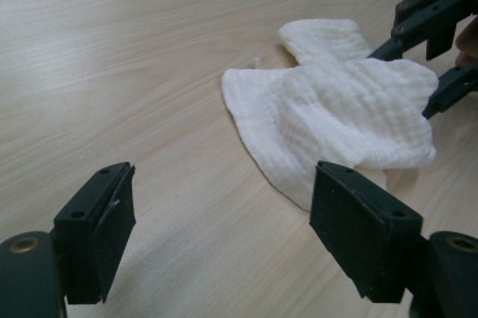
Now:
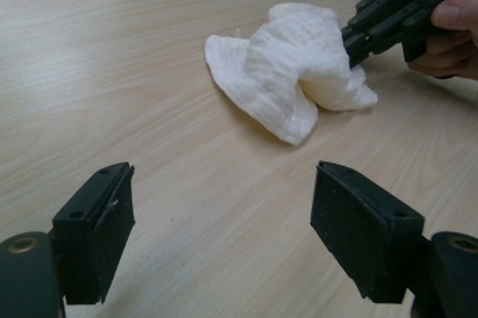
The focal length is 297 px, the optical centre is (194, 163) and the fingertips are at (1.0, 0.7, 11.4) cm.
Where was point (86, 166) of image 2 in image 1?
[89, 145]
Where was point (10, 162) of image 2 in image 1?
[12, 141]
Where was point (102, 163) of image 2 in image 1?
[105, 143]
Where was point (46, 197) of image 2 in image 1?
[50, 175]
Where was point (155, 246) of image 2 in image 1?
[159, 223]
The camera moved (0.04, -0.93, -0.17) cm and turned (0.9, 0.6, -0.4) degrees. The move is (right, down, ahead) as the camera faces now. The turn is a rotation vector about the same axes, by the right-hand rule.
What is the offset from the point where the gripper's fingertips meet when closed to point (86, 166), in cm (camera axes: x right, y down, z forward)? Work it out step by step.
Same point in image 1: (89, 145)
Lens distortion: small
Without the rotation = (89, 145) rotated by (-0.9, -0.6, 0.4) degrees = (86, 149)
Parallax in y = 149 - 166 = -17 px
Pixels from centre = 149 - 163 = -14 px
Depth = (focal length * move down - pixels from centre * move ahead) / parallax = (297 * (-0.93) - (-14) * (-0.17)) / (-17) = (-276.21 - 2.38) / (-17) = -278.59 / (-17) = 16.4 cm
Right of the camera = (x - centre x) * depth / focal length = (86 - 194) * 16.4 / 297 = -6.0 cm
Down from the camera = (y - centre y) * depth / focal length = (166 - 163) * 16.4 / 297 = 0.2 cm
From the fingertips = (right, down, depth) - fingertips = (-6.0, 0.2, 16.4) - (1.0, 0.7, 11.4) = (-7.0, -0.5, 5.0) cm
Between the fingers? no
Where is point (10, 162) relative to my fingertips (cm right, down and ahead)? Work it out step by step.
Same point in image 1: (12, 141)
Lens distortion: small
Without the rotation = (12, 141) rotated by (-0.9, -0.6, 0.4) degrees = (8, 144)
Parallax in y = 144 - 162 = -18 px
Pixels from centre = 144 - 163 = -19 px
Depth = (focal length * move down - pixels from centre * move ahead) / parallax = (297 * (-0.93) - (-19) * (-0.17)) / (-18) = (-276.21 - 3.23) / (-18) = -279.44 / (-18) = 15.5 cm
Right of the camera = (x - centre x) * depth / focal length = (10 - 194) * 15.5 / 297 = -9.6 cm
Down from the camera = (y - centre y) * depth / focal length = (162 - 163) * 15.5 / 297 = -0.1 cm
From the fingertips = (right, down, depth) - fingertips = (-9.6, -0.1, 15.5) - (1.0, 0.7, 11.4) = (-10.6, -0.8, 4.1) cm
Between the fingers? no
